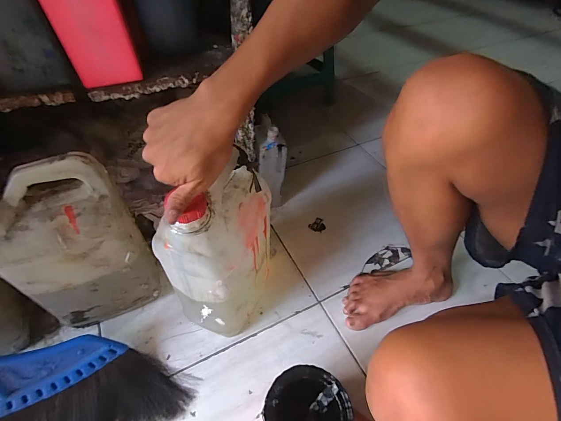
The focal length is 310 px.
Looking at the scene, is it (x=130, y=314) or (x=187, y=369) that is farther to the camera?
(x=130, y=314)

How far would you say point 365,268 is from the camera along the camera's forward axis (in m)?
0.699

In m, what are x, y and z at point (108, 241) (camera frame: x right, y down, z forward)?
(-0.253, 0.045, 0.455)

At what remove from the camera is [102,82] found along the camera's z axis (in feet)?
1.616

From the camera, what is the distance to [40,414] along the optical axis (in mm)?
471

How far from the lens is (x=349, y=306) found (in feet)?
2.008

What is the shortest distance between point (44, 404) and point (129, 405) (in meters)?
0.124

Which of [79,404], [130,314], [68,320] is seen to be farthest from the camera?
[130,314]

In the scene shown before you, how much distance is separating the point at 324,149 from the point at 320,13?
2.201 feet

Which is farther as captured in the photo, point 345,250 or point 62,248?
point 345,250

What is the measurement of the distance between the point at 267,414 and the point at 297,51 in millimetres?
431

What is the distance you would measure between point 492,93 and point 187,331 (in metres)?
0.581

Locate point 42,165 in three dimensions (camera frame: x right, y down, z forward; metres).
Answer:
(-0.299, -0.056, 0.389)

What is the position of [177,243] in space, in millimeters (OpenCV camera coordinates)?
(-123, 39, 370)

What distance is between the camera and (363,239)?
0.745 m

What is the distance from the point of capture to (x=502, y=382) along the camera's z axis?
0.247 meters

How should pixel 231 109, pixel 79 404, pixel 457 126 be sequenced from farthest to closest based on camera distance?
pixel 79 404, pixel 231 109, pixel 457 126

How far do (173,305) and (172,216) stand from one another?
0.366m

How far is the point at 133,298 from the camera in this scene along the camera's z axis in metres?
0.568

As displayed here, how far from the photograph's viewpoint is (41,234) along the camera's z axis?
40.4 cm

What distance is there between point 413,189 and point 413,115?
10.3cm

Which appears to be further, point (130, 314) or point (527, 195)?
point (130, 314)

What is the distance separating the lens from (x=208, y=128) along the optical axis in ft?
0.985
